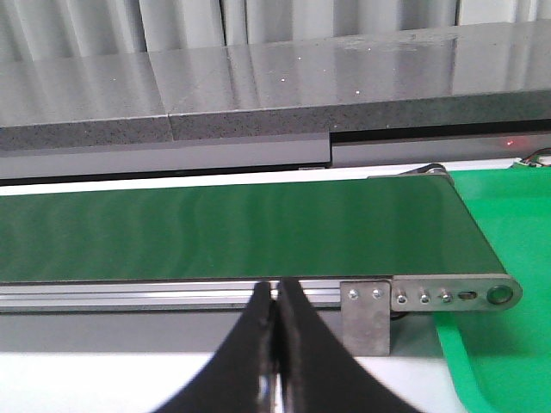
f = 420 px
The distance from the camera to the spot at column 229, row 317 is 36.6 centimetres.
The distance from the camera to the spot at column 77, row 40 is 118.8 centimetres.
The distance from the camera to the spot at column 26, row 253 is 35.6 centimetres.
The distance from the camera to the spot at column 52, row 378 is 32.7 centimetres.
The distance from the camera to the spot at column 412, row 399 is 28.5 centimetres.
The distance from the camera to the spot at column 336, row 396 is 6.4 centimetres.
